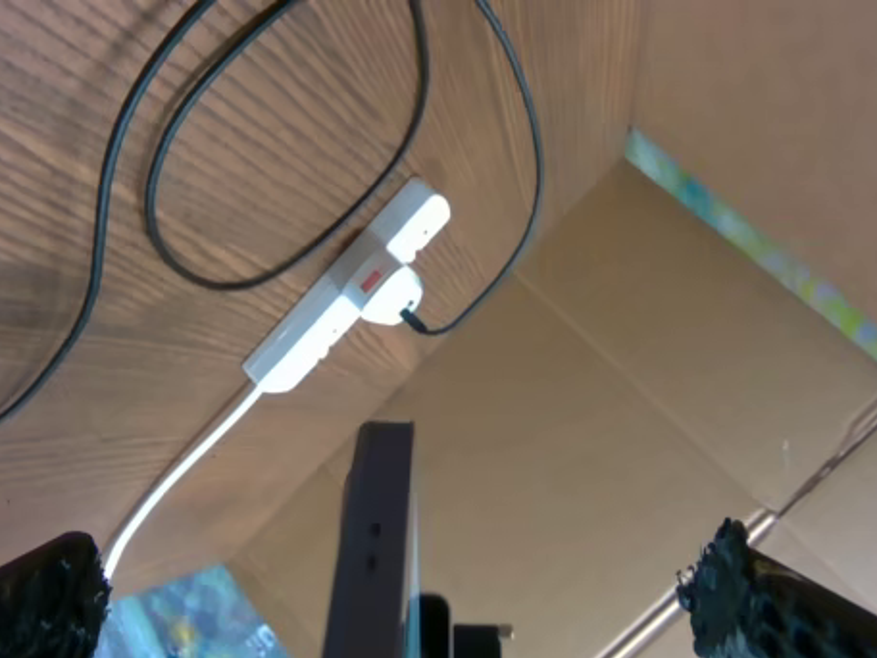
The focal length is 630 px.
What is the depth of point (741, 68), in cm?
52.2
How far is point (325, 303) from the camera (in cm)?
47.9
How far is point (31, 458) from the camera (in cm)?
38.7
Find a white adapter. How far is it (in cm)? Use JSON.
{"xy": [368, 287], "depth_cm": 45.8}
